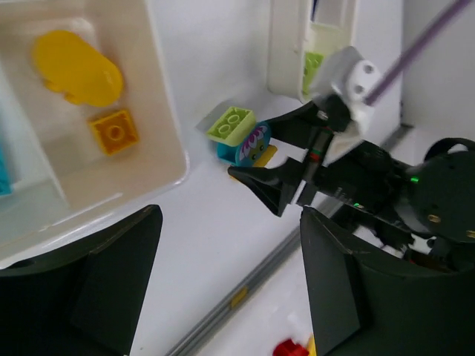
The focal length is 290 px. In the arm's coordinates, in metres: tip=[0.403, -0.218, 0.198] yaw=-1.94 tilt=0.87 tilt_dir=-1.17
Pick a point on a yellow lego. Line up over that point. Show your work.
Yellow lego: pixel (114, 131)
Going straight down, the gripper lands at: (115, 154)
Gap right in the picture ≈ -0.001 m
Gap up in the picture ≈ 0.023 m
Picture right, in the arm's axes = (cos(yaw), sin(yaw)) = (cos(-1.94), sin(-1.94)) = (-0.361, -0.933)
Picture up, in the arm's axes = (-sin(yaw), cos(yaw)) = (0.933, -0.361)
Move = gap right × picture right + gap up × picture up = -0.001 × (-0.361, -0.933) + 0.023 × (0.933, -0.361) = (0.022, -0.007) m
New position = tip + move = (0.403, -0.218) + (0.022, -0.007) = (0.425, -0.225) m
Distance to move = √(0.022² + (-0.007)²) = 0.023 m
Lined up before moving (within 0.02 m)? 0.023 ≥ 0.02, so no
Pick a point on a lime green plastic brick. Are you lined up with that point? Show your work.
Lime green plastic brick: pixel (234, 125)
Going straight down, the gripper lands at: (115, 154)
Gap right in the picture ≈ 0.118 m
Gap up in the picture ≈ 0.020 m
Picture right, in the arm's axes = (cos(yaw), sin(yaw)) = (cos(-1.94), sin(-1.94)) = (-0.361, -0.933)
Picture up, in the arm's axes = (-sin(yaw), cos(yaw)) = (0.933, -0.361)
Move = gap right × picture right + gap up × picture up = 0.118 × (-0.361, -0.933) + 0.020 × (0.933, -0.361) = (-0.024, -0.117) m
New position = tip + move = (0.403, -0.218) + (-0.024, -0.117) = (0.379, -0.335) m
Distance to move = √((-0.024)² + (-0.117)²) = 0.119 m
Lined up (within 0.02 m)? 0.119 ≥ 0.02, so no
